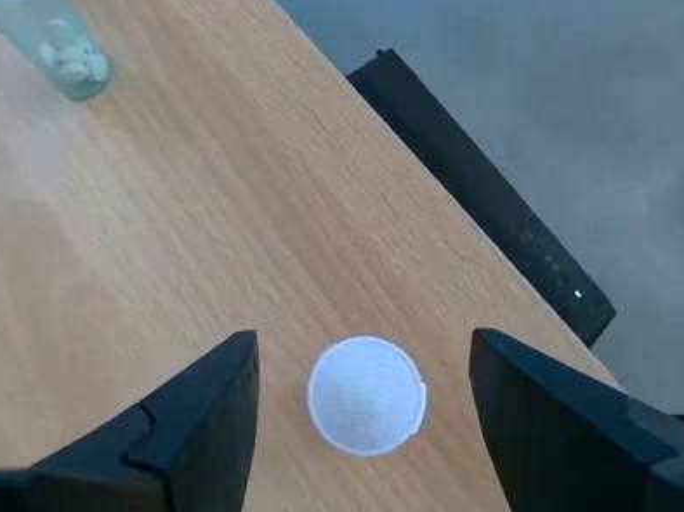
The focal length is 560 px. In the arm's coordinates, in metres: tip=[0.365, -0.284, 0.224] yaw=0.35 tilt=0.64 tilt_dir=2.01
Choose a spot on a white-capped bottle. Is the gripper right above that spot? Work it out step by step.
White-capped bottle: at (365, 400)
Going straight down, the gripper lands at: (373, 361)
Gap right in the picture ≈ -0.002 m
Gap up in the picture ≈ -0.008 m
Picture right, in the arm's axes = (cos(yaw), sin(yaw)) = (cos(0.35), sin(0.35)) = (0.939, 0.343)
Picture up, in the arm's axes = (-sin(yaw), cos(yaw)) = (-0.343, 0.939)
Move = gap right × picture right + gap up × picture up = -0.002 × (0.939, 0.343) + (-0.008) × (-0.343, 0.939) = (0.001, -0.008) m
New position = tip + move = (0.365, -0.284) + (0.001, -0.008) = (0.366, -0.292) m
Length of the move = √(0.001² + (-0.008)²) = 0.008 m
Lined up (within 0.02 m)? 0.008 < 0.02, so yes
